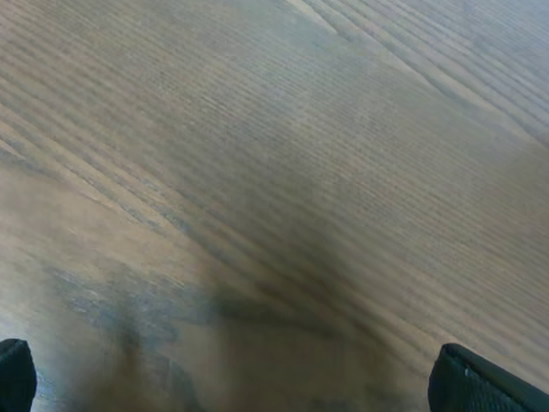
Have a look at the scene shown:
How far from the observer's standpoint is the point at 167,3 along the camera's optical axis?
0.249 meters

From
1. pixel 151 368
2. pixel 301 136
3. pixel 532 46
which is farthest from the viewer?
pixel 532 46

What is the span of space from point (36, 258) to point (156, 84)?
0.107 meters

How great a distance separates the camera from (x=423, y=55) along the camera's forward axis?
0.306 meters

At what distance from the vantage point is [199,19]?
0.826ft

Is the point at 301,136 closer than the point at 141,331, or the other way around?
the point at 141,331

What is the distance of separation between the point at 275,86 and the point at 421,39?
130mm

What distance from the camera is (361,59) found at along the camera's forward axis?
28.3 centimetres

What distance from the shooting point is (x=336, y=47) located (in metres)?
0.280

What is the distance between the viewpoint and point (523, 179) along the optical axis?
0.281m

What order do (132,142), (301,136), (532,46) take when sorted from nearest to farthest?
(132,142)
(301,136)
(532,46)

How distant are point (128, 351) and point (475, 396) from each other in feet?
0.402

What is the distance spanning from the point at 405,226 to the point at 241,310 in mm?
102

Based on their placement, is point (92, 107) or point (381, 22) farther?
point (381, 22)

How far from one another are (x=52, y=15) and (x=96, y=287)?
151mm

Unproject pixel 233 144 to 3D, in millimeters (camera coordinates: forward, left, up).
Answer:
(220, 21, 31)

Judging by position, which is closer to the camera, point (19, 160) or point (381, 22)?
point (19, 160)

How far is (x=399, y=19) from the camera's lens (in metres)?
0.315

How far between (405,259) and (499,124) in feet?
0.445

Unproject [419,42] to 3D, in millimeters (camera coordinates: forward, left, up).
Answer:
(311, -99, 113)

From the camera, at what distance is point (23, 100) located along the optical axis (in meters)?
0.191

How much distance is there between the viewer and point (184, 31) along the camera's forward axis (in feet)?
0.799

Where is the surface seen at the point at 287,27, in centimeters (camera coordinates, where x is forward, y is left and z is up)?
(27.4, -0.7, 11.2)
